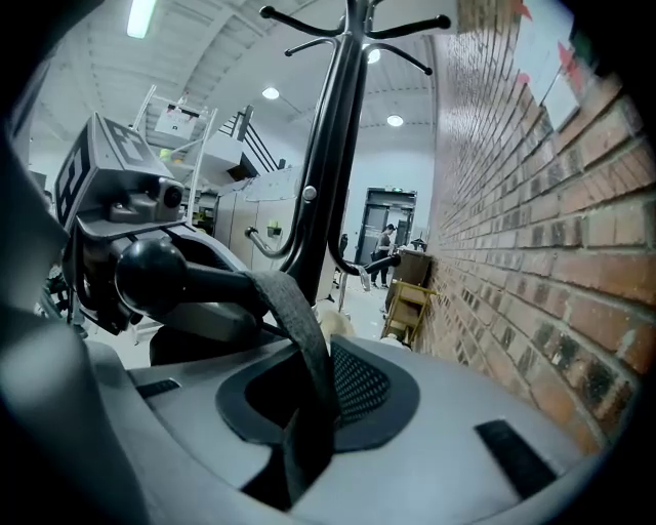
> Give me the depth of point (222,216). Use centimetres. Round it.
279 centimetres
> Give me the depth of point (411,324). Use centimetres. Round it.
121 centimetres
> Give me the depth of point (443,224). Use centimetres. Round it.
143 centimetres
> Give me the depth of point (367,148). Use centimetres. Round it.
440 centimetres
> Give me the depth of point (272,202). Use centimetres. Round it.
184 centimetres
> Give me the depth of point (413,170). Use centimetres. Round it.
378 centimetres
